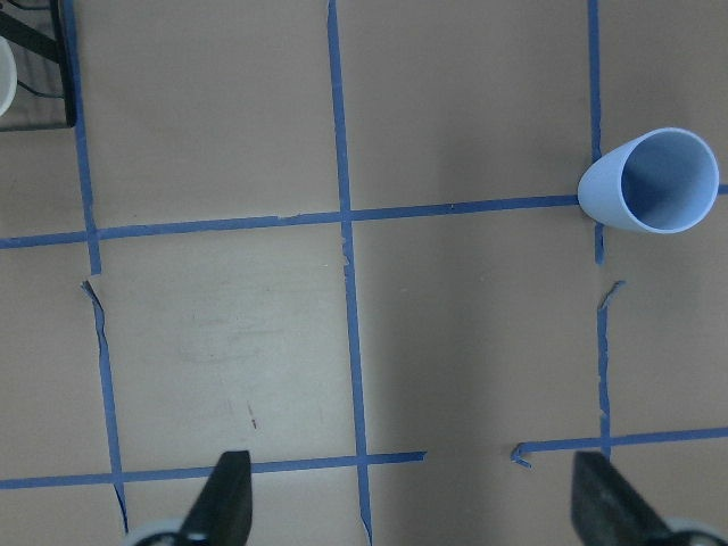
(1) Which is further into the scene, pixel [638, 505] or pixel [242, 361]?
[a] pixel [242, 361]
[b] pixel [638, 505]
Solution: [a]
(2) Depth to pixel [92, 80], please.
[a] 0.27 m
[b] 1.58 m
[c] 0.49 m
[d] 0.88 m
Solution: [c]
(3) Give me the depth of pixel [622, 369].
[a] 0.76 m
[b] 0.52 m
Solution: [b]
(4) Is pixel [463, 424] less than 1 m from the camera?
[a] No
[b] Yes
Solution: [b]
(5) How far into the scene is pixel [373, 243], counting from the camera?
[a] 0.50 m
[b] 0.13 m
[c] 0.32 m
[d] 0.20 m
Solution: [a]
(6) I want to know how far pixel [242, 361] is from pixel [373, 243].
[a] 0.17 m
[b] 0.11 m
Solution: [a]
